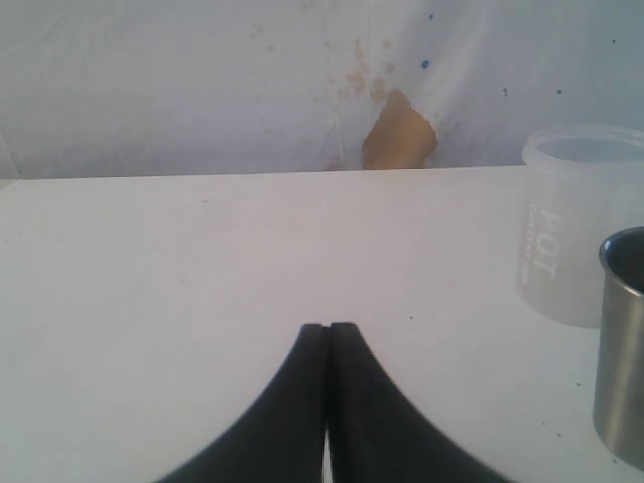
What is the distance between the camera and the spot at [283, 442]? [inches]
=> Approx. 2.7 inches.
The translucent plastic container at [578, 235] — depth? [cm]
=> Approx. 37.1 centimetres.
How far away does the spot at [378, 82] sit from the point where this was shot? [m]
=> Approx. 0.665 metres.
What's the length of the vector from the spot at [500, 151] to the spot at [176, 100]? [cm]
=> Approx. 46.1 centimetres.
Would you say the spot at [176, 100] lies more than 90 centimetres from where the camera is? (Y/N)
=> N.
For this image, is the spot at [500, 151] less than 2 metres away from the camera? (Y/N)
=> Y.
